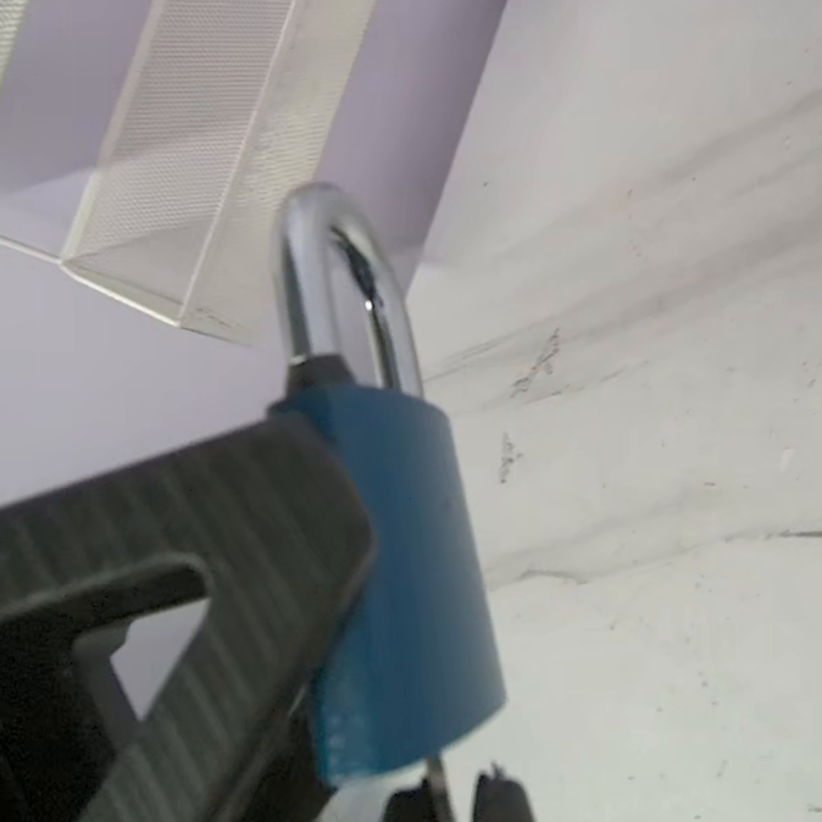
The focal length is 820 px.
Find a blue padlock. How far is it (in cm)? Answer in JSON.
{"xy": [409, 681], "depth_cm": 8.2}
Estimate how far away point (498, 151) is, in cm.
58.3
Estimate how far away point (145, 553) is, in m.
0.076
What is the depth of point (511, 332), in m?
0.513
